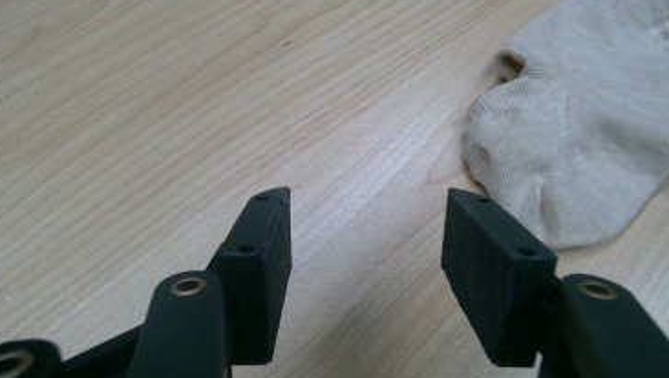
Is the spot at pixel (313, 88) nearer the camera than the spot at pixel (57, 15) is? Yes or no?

yes

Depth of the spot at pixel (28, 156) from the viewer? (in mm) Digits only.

176

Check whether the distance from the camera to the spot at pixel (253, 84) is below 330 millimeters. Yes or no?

yes

